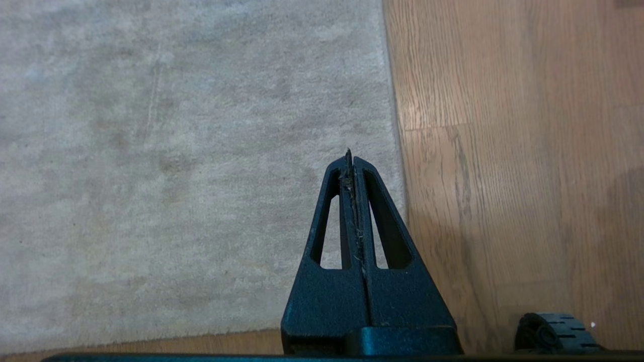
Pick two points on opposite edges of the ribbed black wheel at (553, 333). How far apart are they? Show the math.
Physical size ≈ 11.8 cm
Endpoints: (516, 333), (589, 333)
Size in pixels = 589 − 516 = 73 px
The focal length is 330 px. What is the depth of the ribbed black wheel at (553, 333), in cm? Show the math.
Distance from the camera = focal length × physical size / size in pixels = 330 × 11.8 / 73 = 53.3 cm
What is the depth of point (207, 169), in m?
0.630
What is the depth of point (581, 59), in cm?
60.7
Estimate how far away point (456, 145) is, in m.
0.612
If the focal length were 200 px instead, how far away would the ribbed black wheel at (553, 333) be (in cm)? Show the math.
Distance from the camera = focal length × physical size / size in pixels = 200 × 11.8 / 73 = 32.3 cm
